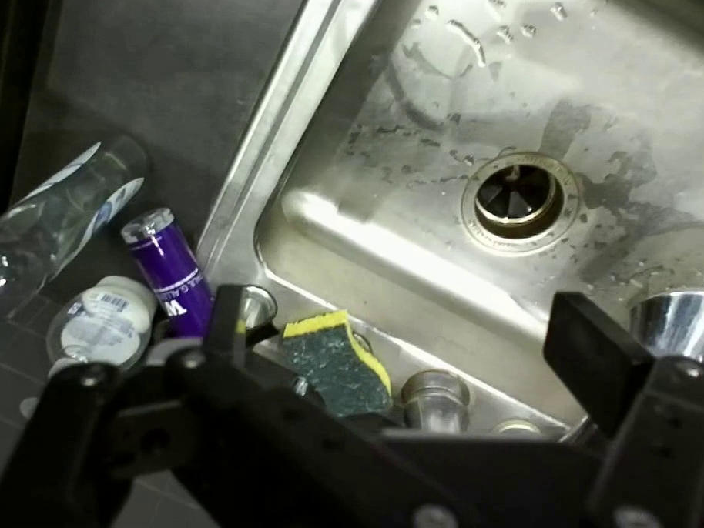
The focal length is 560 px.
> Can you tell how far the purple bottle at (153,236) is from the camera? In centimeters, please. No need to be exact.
48 cm
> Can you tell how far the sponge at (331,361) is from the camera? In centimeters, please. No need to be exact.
53 cm
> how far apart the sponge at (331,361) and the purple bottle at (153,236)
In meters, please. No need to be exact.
0.20 m
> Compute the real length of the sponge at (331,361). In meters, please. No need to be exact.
0.11 m
